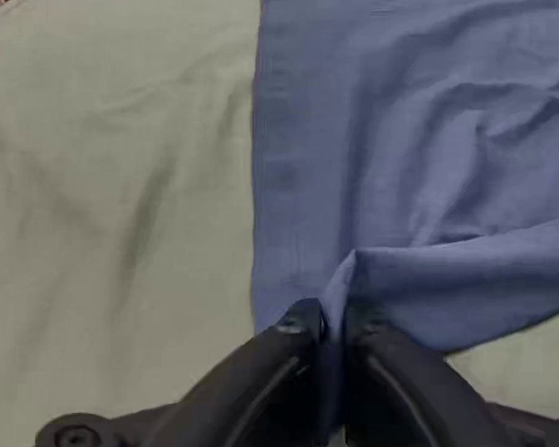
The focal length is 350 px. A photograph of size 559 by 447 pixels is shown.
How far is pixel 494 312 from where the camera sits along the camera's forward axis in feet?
0.388

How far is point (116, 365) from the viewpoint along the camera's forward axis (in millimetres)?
138

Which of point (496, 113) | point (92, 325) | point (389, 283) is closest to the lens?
point (389, 283)

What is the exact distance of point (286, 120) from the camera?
211 millimetres

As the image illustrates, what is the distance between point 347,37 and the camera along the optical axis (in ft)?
0.864

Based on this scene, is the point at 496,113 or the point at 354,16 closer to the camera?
the point at 496,113

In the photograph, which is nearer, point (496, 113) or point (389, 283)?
point (389, 283)

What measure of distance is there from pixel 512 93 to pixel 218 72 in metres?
0.231

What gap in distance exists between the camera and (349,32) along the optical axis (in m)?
0.269

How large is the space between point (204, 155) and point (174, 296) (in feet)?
0.290

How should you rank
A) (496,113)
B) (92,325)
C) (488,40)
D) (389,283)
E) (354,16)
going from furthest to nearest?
(354,16), (488,40), (496,113), (92,325), (389,283)

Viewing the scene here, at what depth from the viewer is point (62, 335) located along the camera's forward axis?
0.479 feet

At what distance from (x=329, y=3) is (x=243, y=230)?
285 mm

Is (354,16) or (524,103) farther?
(354,16)

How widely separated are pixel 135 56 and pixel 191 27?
71mm

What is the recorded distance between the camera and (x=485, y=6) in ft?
0.924

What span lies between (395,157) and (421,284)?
0.088 metres

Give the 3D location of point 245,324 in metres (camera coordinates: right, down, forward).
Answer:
(-0.015, 0.043, 0.144)

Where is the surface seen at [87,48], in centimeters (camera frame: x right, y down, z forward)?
(-23.4, -18.9, 33.7)

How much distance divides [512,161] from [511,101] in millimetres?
61

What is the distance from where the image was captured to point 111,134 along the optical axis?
228mm

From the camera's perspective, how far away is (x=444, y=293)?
0.398ft

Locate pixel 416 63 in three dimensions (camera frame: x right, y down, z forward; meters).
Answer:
(0.105, -0.121, 0.233)
